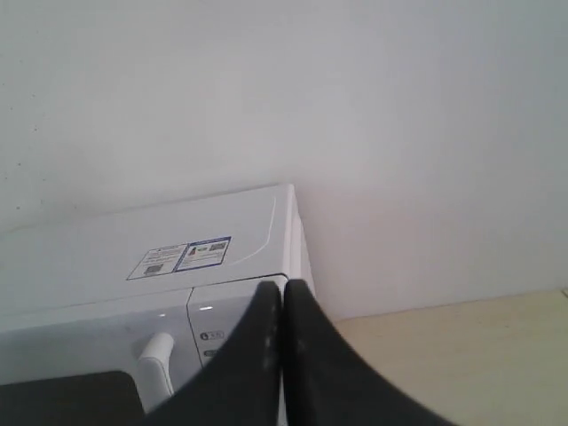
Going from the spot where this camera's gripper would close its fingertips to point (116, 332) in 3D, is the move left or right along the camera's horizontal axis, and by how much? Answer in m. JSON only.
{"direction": "left", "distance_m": 0.132}

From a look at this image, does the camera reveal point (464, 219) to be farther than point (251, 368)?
Yes

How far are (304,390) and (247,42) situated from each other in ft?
1.83

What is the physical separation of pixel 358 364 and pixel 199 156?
579 millimetres

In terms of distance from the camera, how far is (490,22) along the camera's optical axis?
0.56 m

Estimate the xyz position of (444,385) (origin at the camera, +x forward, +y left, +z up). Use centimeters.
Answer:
(55.2, -20.2, -23.9)

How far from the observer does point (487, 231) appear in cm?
65.6

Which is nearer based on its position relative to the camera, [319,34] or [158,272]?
[158,272]

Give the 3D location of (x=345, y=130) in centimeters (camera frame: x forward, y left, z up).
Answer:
(61.1, -8.8, 9.1)

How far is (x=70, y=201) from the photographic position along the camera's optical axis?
0.67 meters

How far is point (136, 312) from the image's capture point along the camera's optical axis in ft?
1.15

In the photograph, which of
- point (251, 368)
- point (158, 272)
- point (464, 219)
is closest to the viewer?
point (251, 368)

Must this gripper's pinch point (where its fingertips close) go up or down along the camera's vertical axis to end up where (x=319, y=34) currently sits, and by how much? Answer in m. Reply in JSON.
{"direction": "up", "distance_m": 0.239}

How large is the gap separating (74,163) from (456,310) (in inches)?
24.55

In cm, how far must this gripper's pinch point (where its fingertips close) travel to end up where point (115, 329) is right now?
27.9

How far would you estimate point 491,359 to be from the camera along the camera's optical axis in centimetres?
57.8

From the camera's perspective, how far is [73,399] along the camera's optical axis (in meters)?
0.38

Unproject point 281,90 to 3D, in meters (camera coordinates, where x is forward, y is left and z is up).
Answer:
(0.595, 0.001, 0.142)

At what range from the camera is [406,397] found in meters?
0.07

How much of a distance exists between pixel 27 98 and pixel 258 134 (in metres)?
0.33

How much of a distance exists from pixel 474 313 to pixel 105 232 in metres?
0.55

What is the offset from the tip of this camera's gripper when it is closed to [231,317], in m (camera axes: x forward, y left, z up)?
(0.223, 0.040, -0.064)

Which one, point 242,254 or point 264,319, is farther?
point 242,254

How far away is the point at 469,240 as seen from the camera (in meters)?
0.66

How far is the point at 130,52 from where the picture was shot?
1.924ft

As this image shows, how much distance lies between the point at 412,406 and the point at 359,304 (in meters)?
0.67

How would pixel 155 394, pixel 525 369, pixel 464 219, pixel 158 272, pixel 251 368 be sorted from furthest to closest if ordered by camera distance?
1. pixel 464 219
2. pixel 525 369
3. pixel 158 272
4. pixel 155 394
5. pixel 251 368
